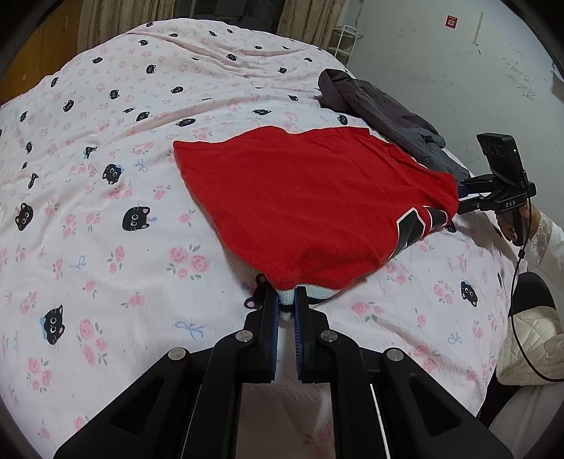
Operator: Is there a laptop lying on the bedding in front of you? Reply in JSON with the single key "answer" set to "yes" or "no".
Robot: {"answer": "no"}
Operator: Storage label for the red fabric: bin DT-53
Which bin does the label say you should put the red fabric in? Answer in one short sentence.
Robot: The red fabric should go in bin DT-53.
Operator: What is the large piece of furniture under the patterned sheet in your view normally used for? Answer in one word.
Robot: Sleeping
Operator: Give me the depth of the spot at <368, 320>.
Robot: 0.126 m
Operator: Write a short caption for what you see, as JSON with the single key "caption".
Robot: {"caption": "A gripper holding red fabric over a bed with cat-and-rose bedding"}
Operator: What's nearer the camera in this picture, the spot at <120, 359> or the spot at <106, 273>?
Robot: the spot at <120, 359>
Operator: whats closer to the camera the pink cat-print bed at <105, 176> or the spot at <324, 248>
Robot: the spot at <324, 248>
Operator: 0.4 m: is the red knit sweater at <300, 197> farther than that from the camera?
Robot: nope
